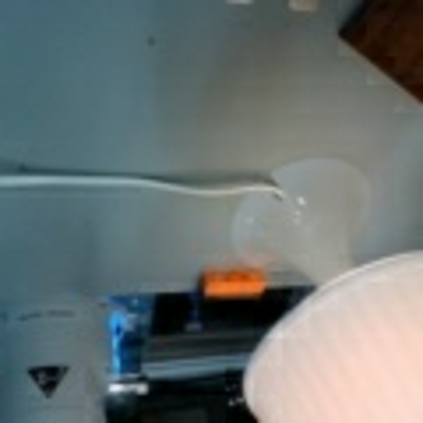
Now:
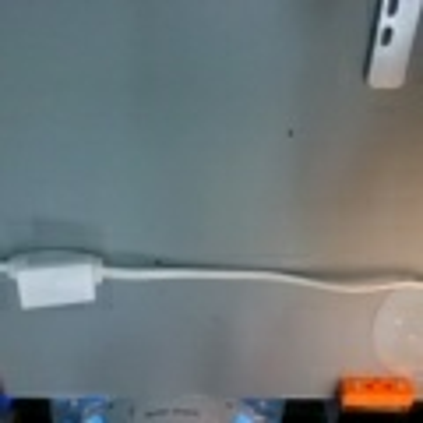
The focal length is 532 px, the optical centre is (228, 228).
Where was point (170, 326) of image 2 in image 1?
[40, 231]
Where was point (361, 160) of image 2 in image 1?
[217, 72]
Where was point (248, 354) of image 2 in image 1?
[118, 255]
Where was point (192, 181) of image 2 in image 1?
[53, 87]
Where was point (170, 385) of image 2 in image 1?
[43, 287]
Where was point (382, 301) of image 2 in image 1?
[238, 203]
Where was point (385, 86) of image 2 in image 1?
[237, 1]
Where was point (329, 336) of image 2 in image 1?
[192, 236]
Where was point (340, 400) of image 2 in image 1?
[202, 291]
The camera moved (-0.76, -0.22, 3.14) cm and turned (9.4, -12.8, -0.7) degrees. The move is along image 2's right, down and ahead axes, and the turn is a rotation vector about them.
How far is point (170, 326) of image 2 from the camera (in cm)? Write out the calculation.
Match in image 1: (40, 231)
Lens distortion: small
Without the rotation = (40, 231) rotated by (-9.4, 12.8, 0.7) degrees = (164, 316)
Disparity in y = 316 − 326 = -10 px
Pixels from centre = 316 − 228 = 88 px
Depth = (focal length × move down − pixels from centre × move ahead) / disparity = (532 × (-0.22) − 88 × 3.14) / (-10) = (-117.04 − 276.32) / (-10) = -393.36 / (-10) = 39.3 cm
